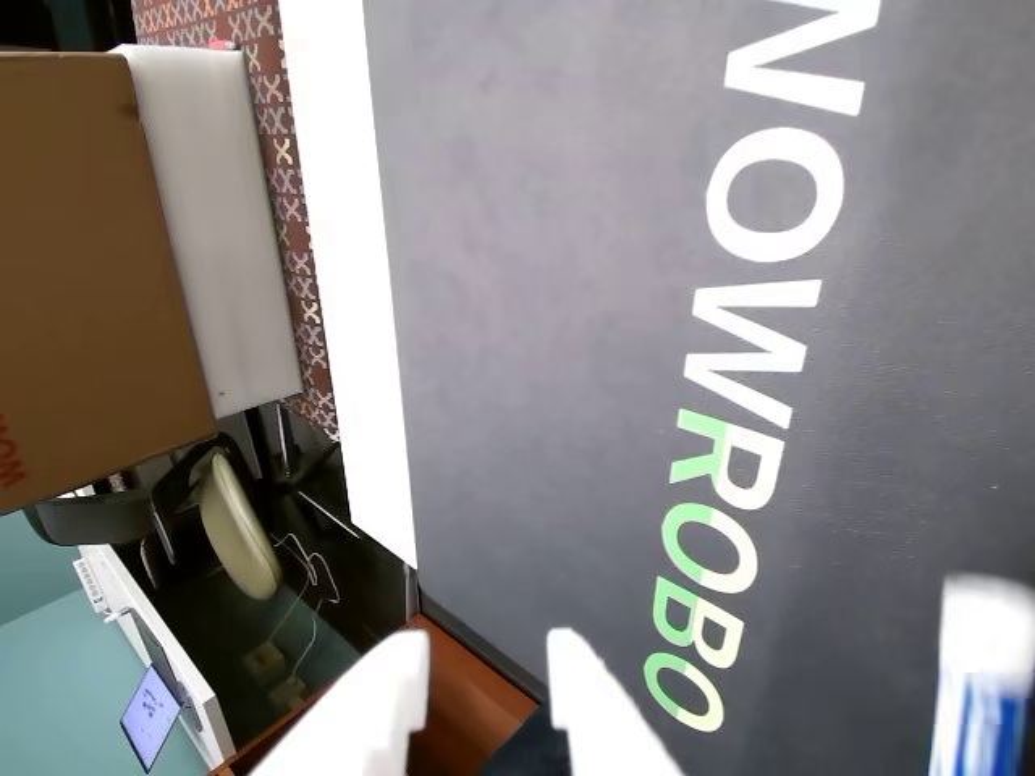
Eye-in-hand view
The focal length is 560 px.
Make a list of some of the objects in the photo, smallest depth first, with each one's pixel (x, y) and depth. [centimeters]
1. white foam block: [325, 55], 29.8 cm
2. white foam block: [196, 115], 59.6 cm
3. brown cardboard box: [101, 375], 60.0 cm
4. white desk: [214, 742], 165.8 cm
5. computer monitor: [152, 712], 187.2 cm
6. office chair: [212, 479], 189.7 cm

